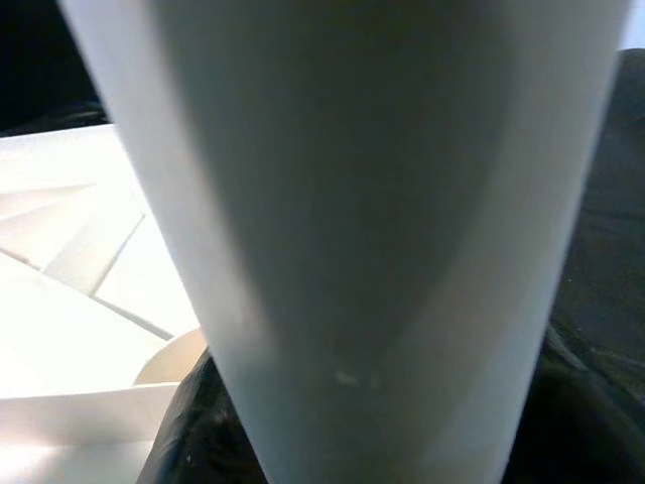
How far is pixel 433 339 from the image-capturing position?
5.4 centimetres

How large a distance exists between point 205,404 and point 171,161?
0.125ft

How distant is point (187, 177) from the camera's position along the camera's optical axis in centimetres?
6.1

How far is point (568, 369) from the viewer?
6.4 centimetres

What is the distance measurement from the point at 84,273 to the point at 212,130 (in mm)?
217

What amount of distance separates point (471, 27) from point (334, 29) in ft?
0.048

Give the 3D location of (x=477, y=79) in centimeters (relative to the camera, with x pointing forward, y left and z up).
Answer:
(4.8, -1.8, 1.9)

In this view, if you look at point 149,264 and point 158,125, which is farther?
point 149,264

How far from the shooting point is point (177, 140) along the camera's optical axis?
61mm

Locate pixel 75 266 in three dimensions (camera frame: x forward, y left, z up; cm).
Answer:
(23.4, 14.2, -1.7)

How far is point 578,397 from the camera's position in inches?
2.38

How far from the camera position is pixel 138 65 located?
6.9 cm

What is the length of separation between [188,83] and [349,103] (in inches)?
0.90

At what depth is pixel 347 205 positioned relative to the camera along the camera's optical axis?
5.0cm

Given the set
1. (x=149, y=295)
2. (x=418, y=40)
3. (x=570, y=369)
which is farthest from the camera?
(x=149, y=295)

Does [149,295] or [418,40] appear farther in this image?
[149,295]

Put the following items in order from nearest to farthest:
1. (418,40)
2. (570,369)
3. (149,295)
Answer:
(418,40) → (570,369) → (149,295)

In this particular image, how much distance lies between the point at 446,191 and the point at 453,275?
12mm

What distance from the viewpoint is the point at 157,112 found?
65 millimetres

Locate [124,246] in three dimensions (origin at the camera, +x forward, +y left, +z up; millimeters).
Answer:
(253, 123, -5)

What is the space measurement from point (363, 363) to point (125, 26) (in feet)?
0.233

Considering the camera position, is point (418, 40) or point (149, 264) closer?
point (418, 40)

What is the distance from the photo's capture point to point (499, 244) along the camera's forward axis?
6.1 centimetres
